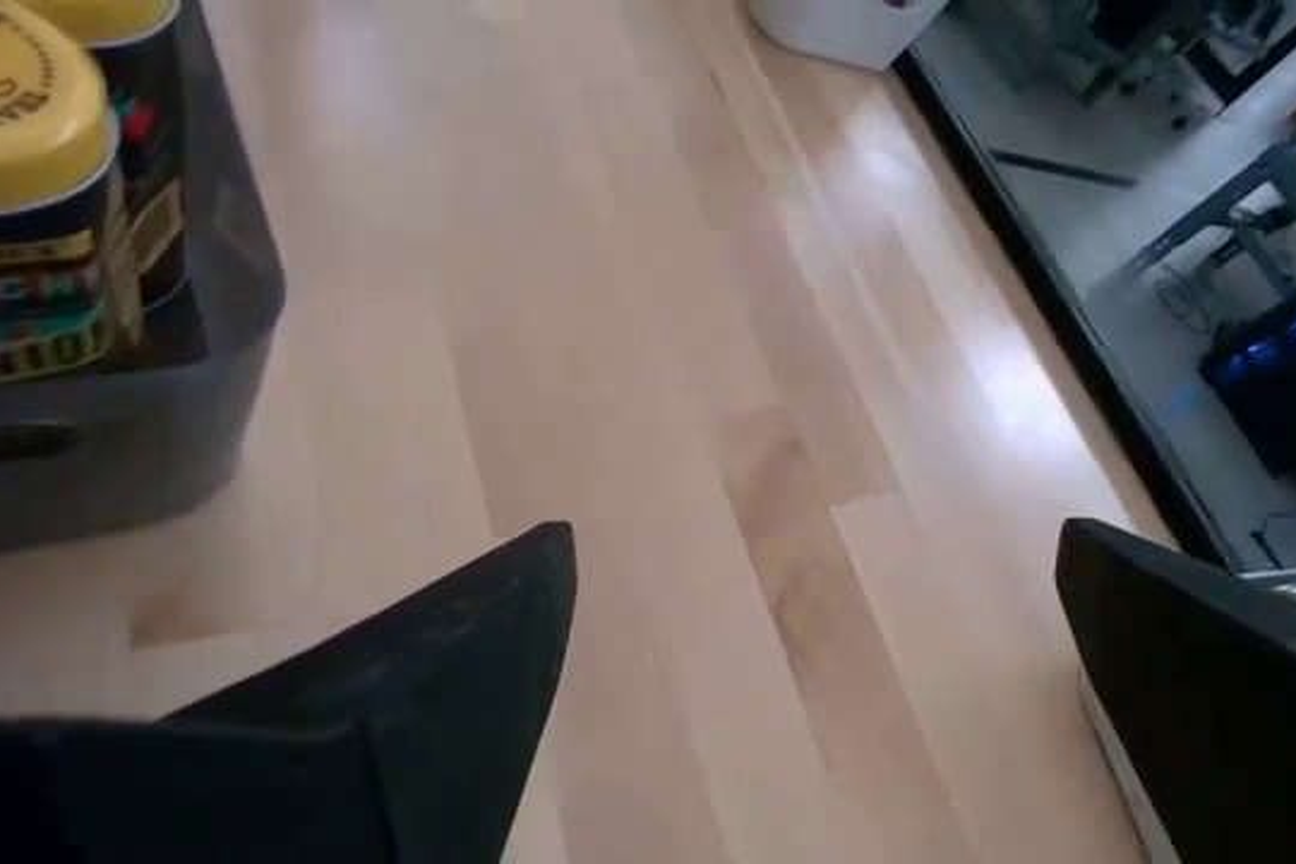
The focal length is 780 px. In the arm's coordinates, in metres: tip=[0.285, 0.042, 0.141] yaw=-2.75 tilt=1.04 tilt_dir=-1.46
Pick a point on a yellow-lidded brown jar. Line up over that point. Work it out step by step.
Yellow-lidded brown jar: at (58, 267)
Going straight down, the gripper lands at: (549, 773)
Error right in the image: about -0.127 m
Error up in the image: about 0.060 m
Image right, in the arm's axes = (cos(yaw), sin(yaw)) = (cos(-2.75), sin(-2.75)) = (-0.924, -0.382)
Image up, in the arm's axes = (-sin(yaw), cos(yaw)) = (0.382, -0.924)
Move = error right * image right + error up * image up = -0.127 * (-0.924, -0.382) + 0.060 * (0.382, -0.924) = (0.140, -0.007) m
Target = tip + move = (0.285, 0.042) + (0.140, -0.007) = (0.425, 0.035) m
Distance to move = sqrt(0.140^2 + (-0.007)^2) = 0.140 m
Lined up before the move (within 0.02 m)? 0.140 >= 0.02, so no
